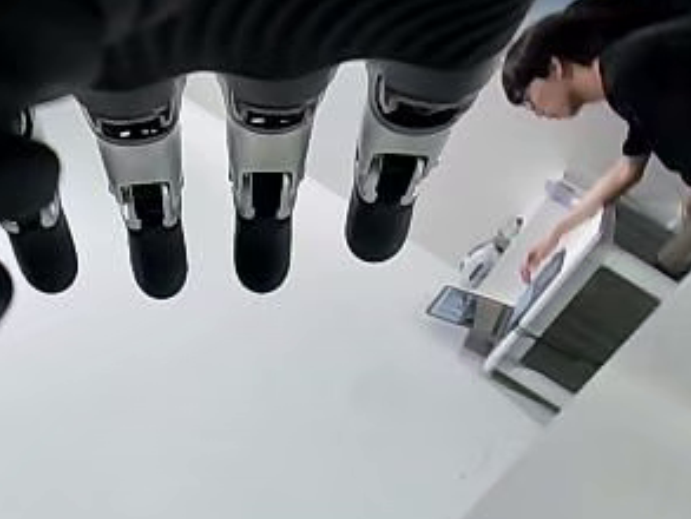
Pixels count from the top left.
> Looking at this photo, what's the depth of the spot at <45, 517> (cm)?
approx. 84.7 cm
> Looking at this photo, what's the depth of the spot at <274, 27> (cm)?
approx. 8.7 cm
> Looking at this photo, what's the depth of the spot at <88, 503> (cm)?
approx. 90.0 cm
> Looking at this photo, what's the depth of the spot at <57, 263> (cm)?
approx. 19.5 cm
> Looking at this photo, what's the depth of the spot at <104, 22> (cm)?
approx. 6.2 cm
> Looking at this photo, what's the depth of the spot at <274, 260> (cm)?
approx. 18.6 cm
